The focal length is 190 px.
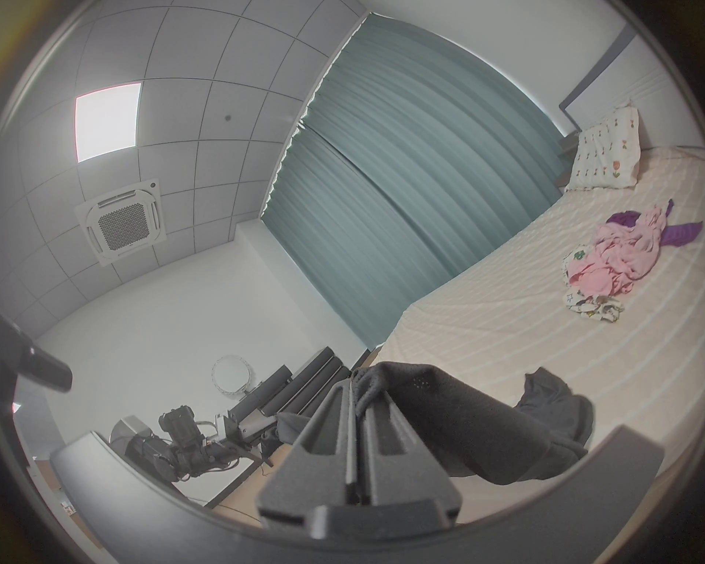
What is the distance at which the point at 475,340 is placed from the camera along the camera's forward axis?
2.020 ft

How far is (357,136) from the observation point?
168.7cm

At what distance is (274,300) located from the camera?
2.806 m

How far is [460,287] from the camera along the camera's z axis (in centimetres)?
117.5

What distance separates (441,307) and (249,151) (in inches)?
103.09

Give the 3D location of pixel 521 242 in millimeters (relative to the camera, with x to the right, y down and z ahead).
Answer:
(1024, -238, 907)

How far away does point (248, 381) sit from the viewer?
206.6 cm

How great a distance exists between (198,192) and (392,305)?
2.767 metres

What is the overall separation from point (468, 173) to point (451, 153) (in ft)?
0.742

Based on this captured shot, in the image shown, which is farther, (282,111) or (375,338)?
(375,338)

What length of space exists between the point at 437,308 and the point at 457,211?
945 millimetres

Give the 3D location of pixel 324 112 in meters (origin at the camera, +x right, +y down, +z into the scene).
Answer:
(-0.318, -1.936, 1.726)

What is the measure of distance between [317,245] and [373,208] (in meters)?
0.997

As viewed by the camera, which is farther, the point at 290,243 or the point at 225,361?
the point at 290,243

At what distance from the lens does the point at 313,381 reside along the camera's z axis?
7.276 feet

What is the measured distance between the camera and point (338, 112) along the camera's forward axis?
1.648 meters

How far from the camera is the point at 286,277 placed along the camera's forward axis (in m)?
2.775

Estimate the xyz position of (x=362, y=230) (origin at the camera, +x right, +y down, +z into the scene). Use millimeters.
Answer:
(117, -582, 2123)

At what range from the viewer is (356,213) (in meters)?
2.079

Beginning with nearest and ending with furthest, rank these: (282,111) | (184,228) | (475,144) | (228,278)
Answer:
(475,144) < (282,111) < (184,228) < (228,278)

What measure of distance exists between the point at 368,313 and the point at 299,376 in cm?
121.7

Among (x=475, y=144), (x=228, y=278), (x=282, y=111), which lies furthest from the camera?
(x=228, y=278)

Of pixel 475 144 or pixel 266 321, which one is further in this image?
pixel 266 321
